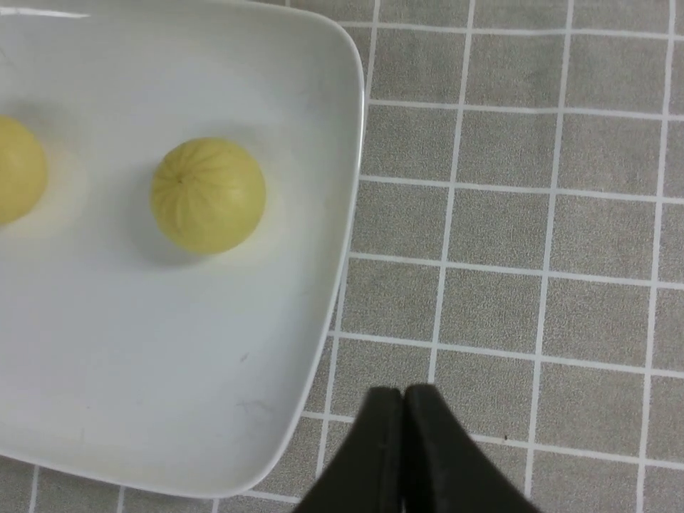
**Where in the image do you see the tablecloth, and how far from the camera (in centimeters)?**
column 581, row 249, 30.4 centimetres

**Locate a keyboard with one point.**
Can't see any keyboard.

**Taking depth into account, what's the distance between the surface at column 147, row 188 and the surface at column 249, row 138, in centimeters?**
6.0

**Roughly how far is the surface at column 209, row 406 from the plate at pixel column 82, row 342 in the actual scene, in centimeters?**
7.6

